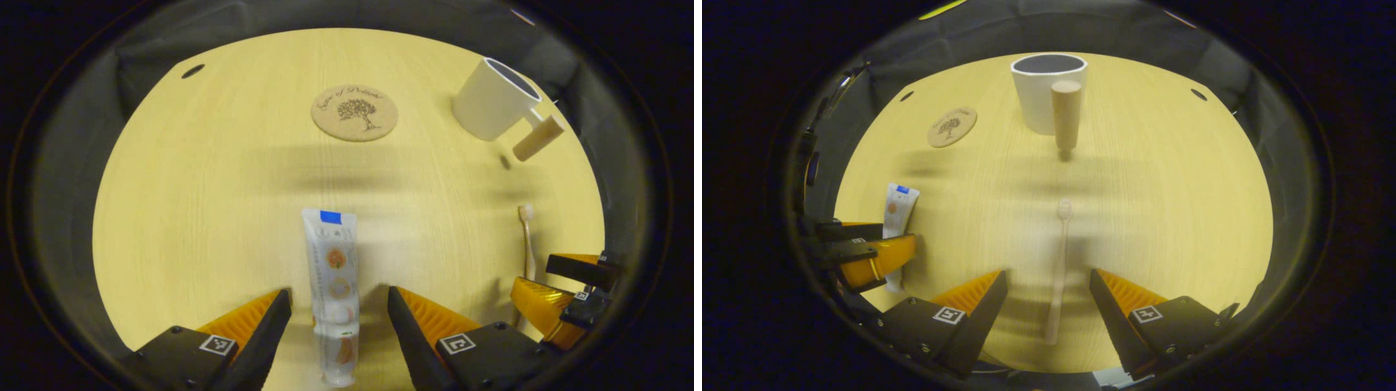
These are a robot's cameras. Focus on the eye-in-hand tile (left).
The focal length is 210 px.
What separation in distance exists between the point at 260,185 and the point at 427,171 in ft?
0.556

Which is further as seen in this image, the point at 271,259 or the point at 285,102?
the point at 285,102

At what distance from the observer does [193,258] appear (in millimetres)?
151

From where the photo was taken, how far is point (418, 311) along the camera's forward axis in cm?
10.5

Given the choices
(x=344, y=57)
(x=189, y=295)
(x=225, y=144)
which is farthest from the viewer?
(x=344, y=57)

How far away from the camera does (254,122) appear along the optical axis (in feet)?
0.703

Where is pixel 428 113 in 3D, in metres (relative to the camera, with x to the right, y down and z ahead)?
(0.109, -0.123, 0.235)

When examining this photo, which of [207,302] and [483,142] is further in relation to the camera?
[483,142]

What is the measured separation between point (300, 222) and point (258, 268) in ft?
0.202

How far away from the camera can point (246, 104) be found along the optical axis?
0.226 m

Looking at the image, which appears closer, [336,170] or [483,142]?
[336,170]

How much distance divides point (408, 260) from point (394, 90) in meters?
0.249

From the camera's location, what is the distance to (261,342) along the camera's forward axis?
0.073m

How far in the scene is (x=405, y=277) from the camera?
162 mm

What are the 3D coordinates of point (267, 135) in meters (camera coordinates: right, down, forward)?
(-0.087, -0.077, 0.206)

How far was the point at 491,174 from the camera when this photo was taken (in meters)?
0.208

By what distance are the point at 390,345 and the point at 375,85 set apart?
356mm

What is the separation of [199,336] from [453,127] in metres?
0.331

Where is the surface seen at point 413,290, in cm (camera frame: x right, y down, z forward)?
(6.1, 9.5, 15.8)

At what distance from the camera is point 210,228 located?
16.4 cm

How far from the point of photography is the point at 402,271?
0.163m

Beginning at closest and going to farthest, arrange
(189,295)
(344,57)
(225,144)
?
(189,295) → (225,144) → (344,57)

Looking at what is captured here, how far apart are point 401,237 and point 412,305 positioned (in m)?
0.073
